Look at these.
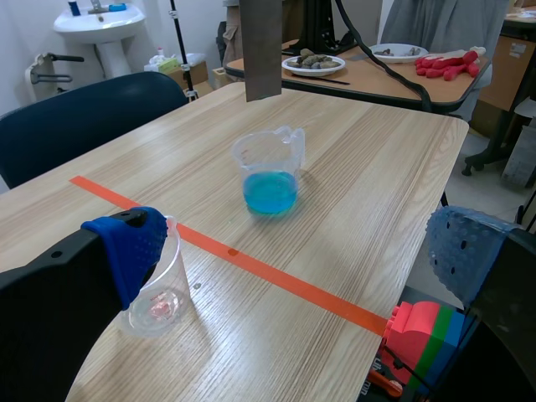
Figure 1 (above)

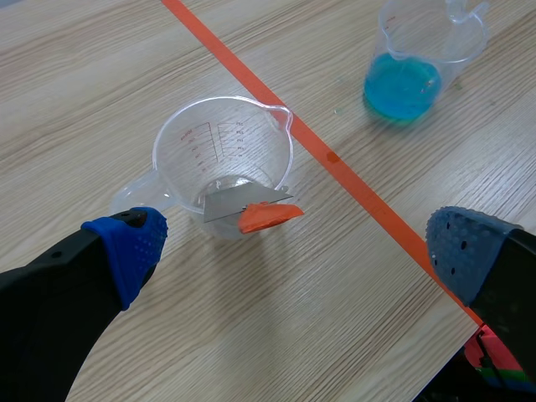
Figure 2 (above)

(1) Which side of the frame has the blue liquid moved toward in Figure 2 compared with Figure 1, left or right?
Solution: right
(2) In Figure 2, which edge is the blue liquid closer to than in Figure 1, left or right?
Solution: right
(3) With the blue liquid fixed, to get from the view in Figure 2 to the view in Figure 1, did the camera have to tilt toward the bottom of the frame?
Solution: no
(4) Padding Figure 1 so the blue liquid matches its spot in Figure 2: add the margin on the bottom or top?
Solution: bottom
